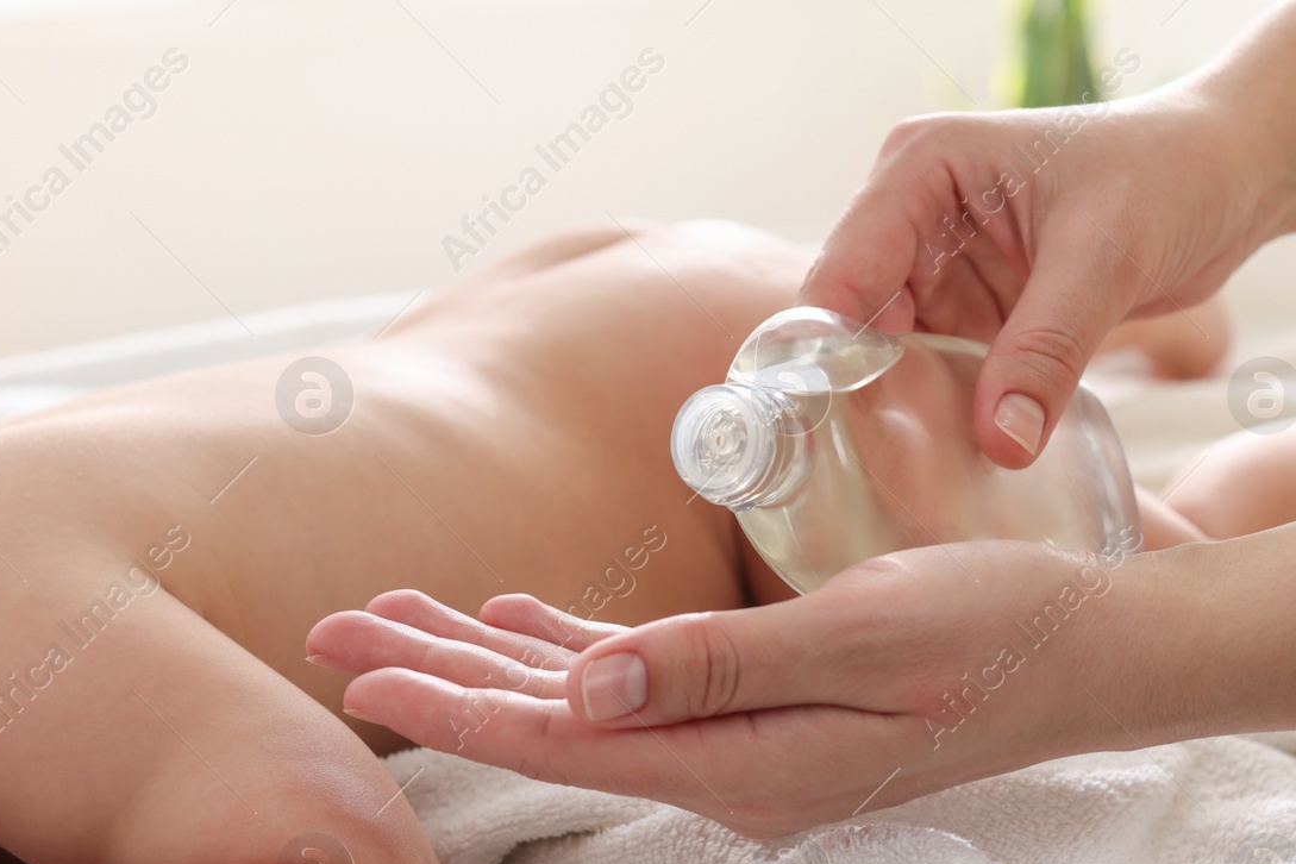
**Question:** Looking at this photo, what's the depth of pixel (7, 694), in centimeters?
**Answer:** 52.5cm

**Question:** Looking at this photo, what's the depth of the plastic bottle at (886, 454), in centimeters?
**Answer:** 52.4cm

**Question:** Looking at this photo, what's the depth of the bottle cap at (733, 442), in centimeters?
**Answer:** 47.7cm

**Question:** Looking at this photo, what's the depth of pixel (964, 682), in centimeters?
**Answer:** 46.9cm

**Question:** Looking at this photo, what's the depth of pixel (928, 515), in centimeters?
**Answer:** 52.9cm

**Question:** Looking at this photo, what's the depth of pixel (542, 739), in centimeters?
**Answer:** 46.8cm

